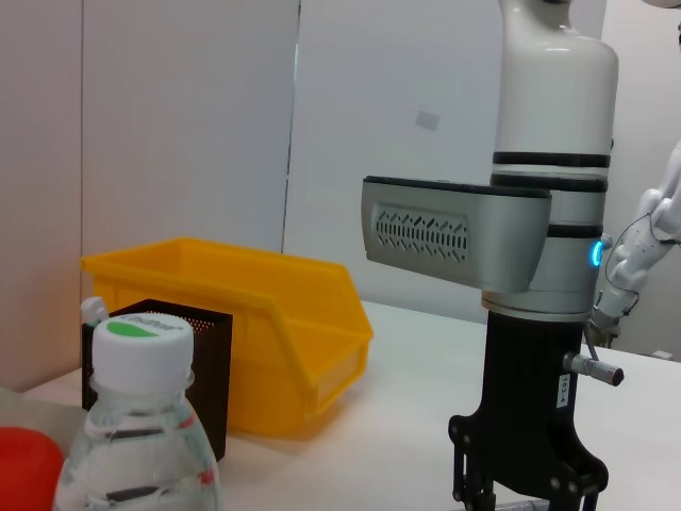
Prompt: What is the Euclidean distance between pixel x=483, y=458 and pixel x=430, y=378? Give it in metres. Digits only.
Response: 0.326

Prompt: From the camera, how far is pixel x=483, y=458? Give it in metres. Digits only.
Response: 0.345

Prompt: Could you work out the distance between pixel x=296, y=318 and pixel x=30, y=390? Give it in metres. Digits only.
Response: 0.241

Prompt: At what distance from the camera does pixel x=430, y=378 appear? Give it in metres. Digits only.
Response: 0.669

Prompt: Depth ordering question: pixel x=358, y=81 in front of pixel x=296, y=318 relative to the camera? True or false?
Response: False.

